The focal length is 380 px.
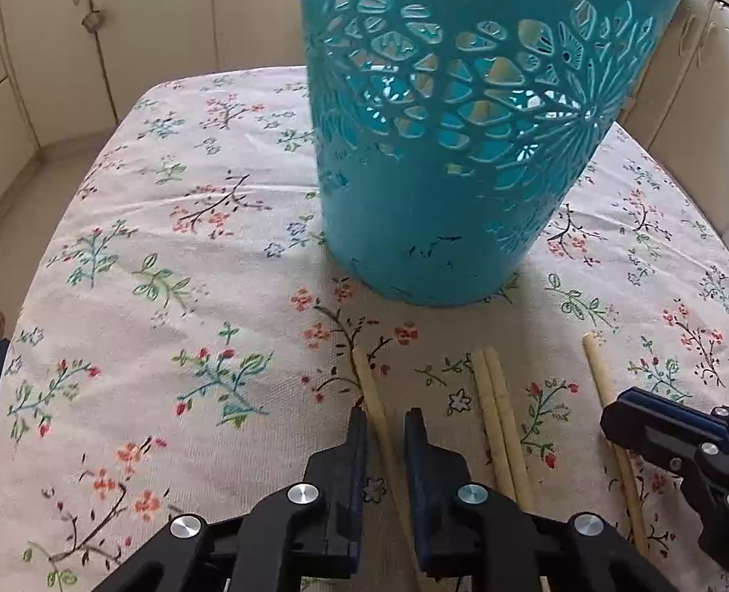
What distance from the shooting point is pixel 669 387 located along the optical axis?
14.0cm

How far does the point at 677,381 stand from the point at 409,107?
0.592ft

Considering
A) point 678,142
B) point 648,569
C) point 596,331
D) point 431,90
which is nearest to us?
point 648,569

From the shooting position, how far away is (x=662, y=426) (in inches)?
3.98

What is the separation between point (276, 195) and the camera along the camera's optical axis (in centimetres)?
19.8

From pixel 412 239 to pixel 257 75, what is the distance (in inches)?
10.80

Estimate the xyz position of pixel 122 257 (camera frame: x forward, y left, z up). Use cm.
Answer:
(16.4, 12.2, 2.1)

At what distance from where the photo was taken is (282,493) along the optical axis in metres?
0.07

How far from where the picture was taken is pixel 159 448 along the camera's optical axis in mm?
113

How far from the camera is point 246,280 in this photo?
162 millimetres

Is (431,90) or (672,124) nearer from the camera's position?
(431,90)

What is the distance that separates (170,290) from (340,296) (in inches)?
3.03

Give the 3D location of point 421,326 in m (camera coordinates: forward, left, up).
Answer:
(0.155, -0.023, -0.012)

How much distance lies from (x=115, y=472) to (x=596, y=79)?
193mm

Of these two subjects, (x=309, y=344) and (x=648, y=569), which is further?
(x=309, y=344)

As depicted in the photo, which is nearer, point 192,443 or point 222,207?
point 192,443

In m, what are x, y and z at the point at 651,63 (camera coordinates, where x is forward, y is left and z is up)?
(0.633, -0.726, 0.626)

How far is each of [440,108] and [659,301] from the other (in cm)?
18.3

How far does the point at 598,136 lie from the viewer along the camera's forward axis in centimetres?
9.9

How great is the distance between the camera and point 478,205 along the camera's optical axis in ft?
0.37

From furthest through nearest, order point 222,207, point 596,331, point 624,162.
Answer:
point 624,162, point 222,207, point 596,331

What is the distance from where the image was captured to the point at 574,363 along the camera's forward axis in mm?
147

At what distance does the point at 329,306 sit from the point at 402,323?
3.1 cm
